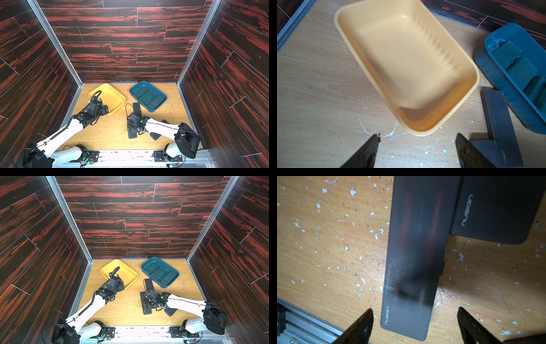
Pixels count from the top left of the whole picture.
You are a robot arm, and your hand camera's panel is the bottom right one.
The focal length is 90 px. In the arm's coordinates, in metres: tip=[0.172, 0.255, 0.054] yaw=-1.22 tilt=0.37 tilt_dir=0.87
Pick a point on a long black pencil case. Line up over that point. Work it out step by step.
Long black pencil case: at (412, 263)
Where the gripper would land: (420, 300)
Gap right in the image ≈ -0.011 m
Gap up in the image ≈ 0.043 m
Image right, in the arm's axes = (cos(yaw), sin(yaw)) = (cos(-1.22), sin(-1.22)) = (0.344, -0.939)
Image up, in the arm's axes = (-sin(yaw), cos(yaw)) = (0.939, 0.344)
Move = gap right · image right + gap up · image up = -0.011 · (0.344, -0.939) + 0.043 · (0.939, 0.344) = (0.037, 0.025) m
New position = tip + move = (0.172, 0.255) + (0.037, 0.025) = (0.209, 0.280) m
Length of the move = √(0.037² + 0.025²) = 0.045 m
Lined up already (within 0.02 m)? 0.045 ≥ 0.02, so no
